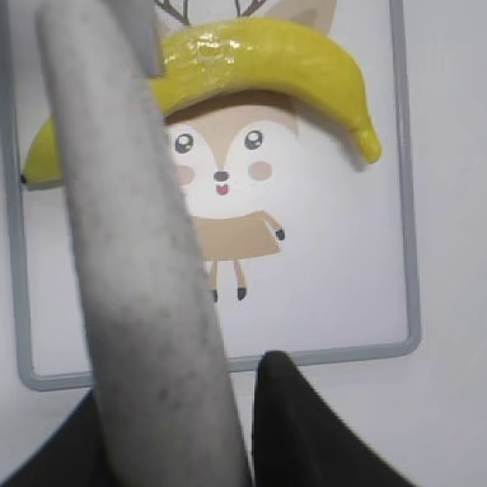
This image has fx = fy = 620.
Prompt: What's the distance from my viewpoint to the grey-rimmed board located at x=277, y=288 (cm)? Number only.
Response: 34.2

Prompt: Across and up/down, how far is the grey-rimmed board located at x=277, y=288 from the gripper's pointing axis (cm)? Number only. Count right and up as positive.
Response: (4.6, -7.5)

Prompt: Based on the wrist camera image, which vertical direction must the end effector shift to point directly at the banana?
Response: up

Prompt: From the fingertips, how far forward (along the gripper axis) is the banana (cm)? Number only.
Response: 22.2

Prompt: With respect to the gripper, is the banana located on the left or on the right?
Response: right

